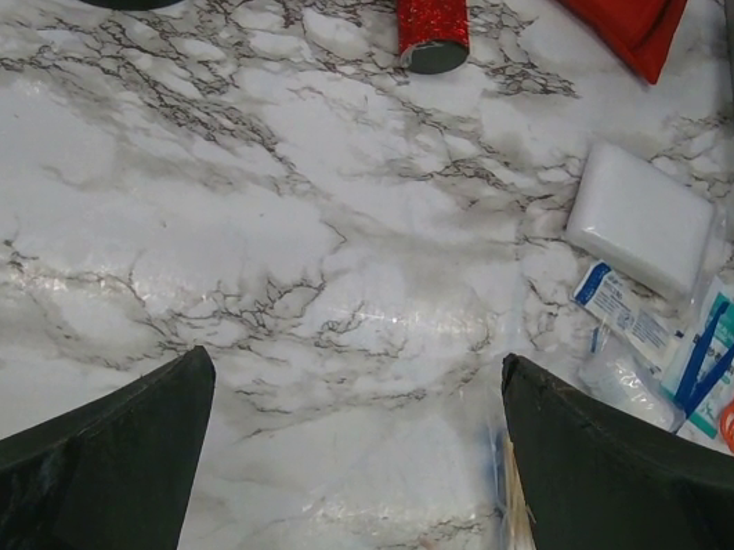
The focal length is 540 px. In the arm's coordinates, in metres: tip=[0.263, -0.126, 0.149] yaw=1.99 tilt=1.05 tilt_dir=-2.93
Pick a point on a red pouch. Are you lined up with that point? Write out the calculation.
Red pouch: pixel (633, 4)
Where the gripper would land if it went straight down: (272, 373)
Offset right in the picture ≈ 0.220 m
Offset up in the picture ≈ 0.236 m
Picture right, in the arm's axes = (cos(yaw), sin(yaw)) = (cos(1.99), sin(1.99)) = (-0.407, 0.913)
Picture up, in the arm's axes = (-sin(yaw), cos(yaw)) = (-0.913, -0.407)
Move = offset right × picture right + offset up × picture up = 0.220 × (-0.407, 0.913) + 0.236 × (-0.913, -0.407) = (-0.305, 0.105) m
Goal = tip + move = (0.263, -0.126) + (-0.305, 0.105) = (-0.042, -0.021) m
Length of the move = √((-0.305)² + 0.105²) = 0.323 m
Lined up (within 0.02 m)? 0.323 ≥ 0.02, so no
